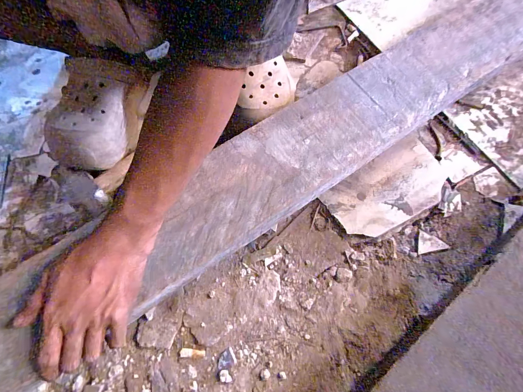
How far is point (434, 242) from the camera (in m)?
0.410
